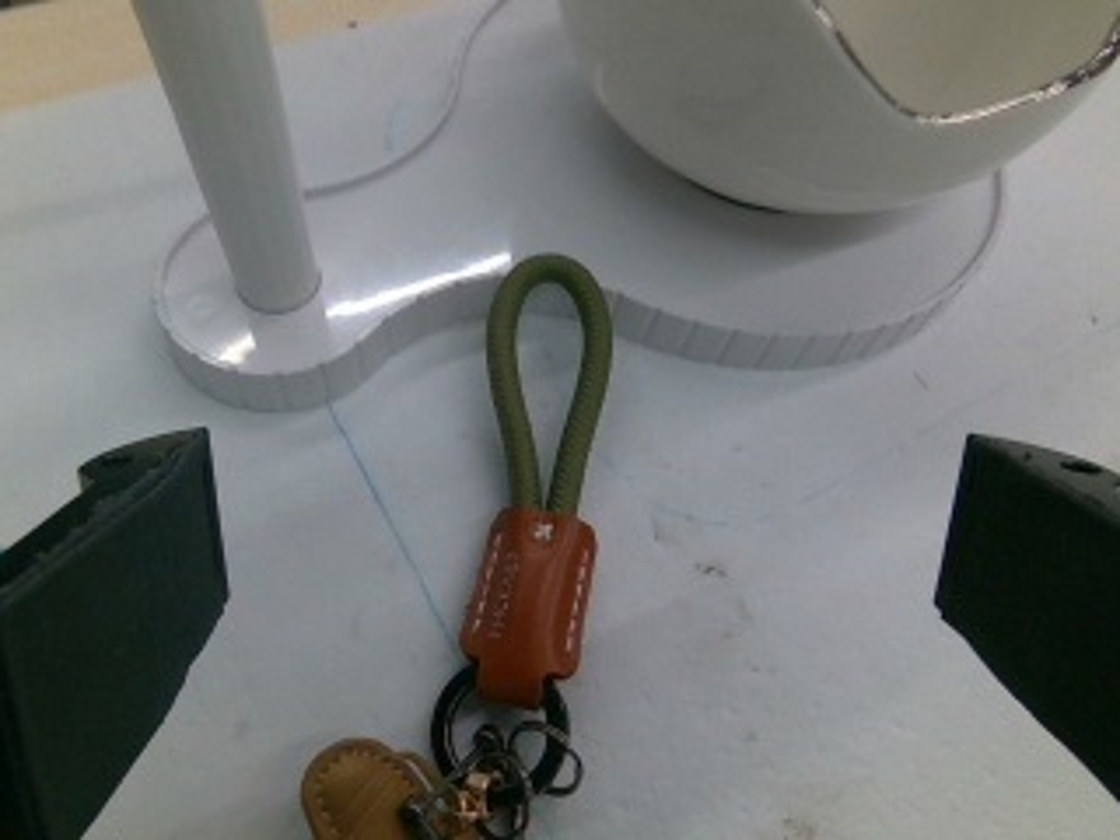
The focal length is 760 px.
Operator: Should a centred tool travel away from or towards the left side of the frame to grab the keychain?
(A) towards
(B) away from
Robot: A
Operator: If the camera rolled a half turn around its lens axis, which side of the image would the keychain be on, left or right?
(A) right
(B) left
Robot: A
